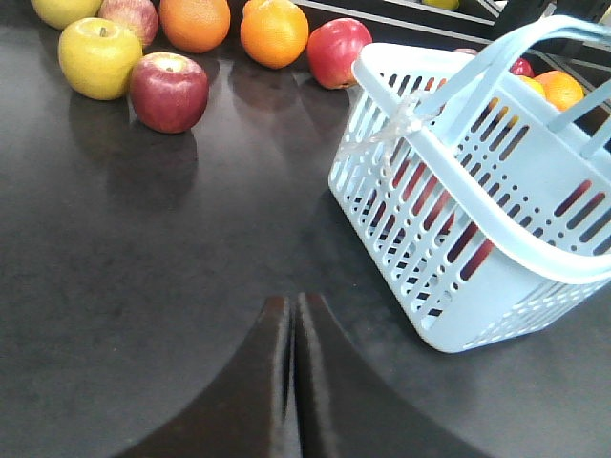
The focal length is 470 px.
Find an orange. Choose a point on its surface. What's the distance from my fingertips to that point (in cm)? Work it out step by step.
Where the fingertips would meet: at (296, 325), depth ≈ 12.0 cm
Orange: at (196, 24), depth ≈ 61.0 cm
Ahead = object depth − fingertip depth = 61.0 − 12.0 = 49.0 cm
Right of the fingertips ≈ -12.7 cm
Down from the fingertips ≈ -26.6 cm
Distance = √(ahead² + right² + down²) = √(49.0² + (-12.7)² + (-26.6)²) = 57.2 cm
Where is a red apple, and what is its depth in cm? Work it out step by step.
Location: (168, 85)
Opposite edges: (169, 52), (169, 133)
Size in pixels = 133 − 52 = 81 px
Physical size ≈ 8.2 cm
Depth = focal length × physical size ÷ size in pixels = 470 × 8.2 ÷ 81 = 47.6 cm
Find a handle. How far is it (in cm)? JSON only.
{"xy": [491, 64], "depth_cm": 30.3}
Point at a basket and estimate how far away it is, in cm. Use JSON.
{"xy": [474, 199], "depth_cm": 30.8}
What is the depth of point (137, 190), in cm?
43.7
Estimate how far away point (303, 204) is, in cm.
49.2
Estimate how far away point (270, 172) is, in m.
0.52
